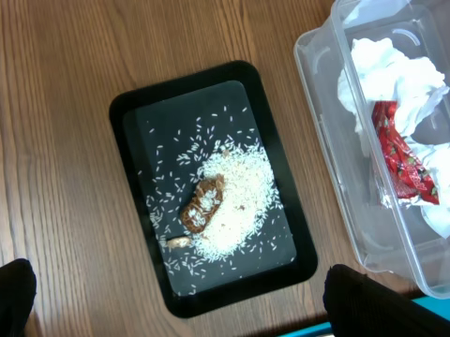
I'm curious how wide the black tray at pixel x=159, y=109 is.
19.9 cm
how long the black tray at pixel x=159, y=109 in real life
28.7 cm
